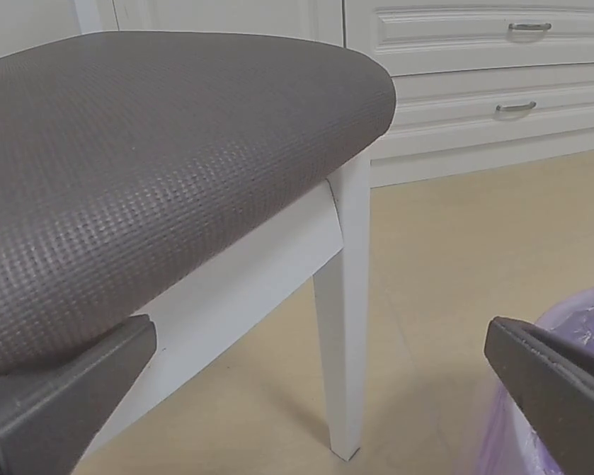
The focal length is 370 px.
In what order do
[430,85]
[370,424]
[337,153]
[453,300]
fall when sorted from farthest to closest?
[430,85], [453,300], [370,424], [337,153]

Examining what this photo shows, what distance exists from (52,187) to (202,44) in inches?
5.64

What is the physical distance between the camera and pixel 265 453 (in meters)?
0.430

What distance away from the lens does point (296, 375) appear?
1.667 ft

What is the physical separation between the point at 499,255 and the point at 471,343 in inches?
7.88

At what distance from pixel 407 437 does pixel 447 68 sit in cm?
63.0

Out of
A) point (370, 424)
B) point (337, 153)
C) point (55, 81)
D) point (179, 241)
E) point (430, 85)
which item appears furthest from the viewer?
point (430, 85)

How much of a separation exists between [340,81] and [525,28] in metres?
0.731

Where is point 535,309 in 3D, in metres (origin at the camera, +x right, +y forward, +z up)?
(0.372, 0.525, -0.131)

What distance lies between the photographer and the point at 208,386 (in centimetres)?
50.3

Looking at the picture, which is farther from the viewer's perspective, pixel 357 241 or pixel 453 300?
pixel 453 300

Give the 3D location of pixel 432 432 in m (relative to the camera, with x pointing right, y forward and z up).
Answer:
(0.160, 0.425, -0.246)

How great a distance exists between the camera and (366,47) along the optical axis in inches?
23.59

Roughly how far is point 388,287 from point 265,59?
51.7 cm

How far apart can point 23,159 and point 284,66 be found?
0.101m

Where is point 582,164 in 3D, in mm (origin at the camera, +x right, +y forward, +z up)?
(748, 790, 153)

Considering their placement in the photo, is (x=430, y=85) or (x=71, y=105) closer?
(x=71, y=105)

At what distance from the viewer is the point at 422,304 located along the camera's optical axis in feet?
1.882

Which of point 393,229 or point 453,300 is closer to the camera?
point 453,300

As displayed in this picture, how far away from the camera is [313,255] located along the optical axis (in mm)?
172

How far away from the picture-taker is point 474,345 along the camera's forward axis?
1.658 ft

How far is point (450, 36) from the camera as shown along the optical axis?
585 mm

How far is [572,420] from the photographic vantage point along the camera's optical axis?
0.060 m
